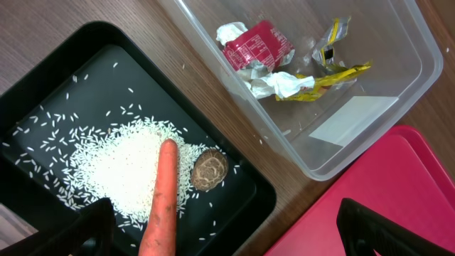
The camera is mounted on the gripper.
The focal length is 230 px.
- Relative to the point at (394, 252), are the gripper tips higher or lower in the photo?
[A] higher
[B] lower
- [A] higher
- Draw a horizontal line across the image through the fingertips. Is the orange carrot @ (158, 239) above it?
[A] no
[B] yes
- [A] no
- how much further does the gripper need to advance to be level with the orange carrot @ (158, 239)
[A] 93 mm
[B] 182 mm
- [A] 93 mm
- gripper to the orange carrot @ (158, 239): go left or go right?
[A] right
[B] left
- [B] left
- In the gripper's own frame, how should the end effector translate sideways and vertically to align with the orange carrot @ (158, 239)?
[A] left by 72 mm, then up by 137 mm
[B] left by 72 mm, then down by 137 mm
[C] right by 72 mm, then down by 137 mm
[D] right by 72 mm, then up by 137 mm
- [B] left by 72 mm, then down by 137 mm
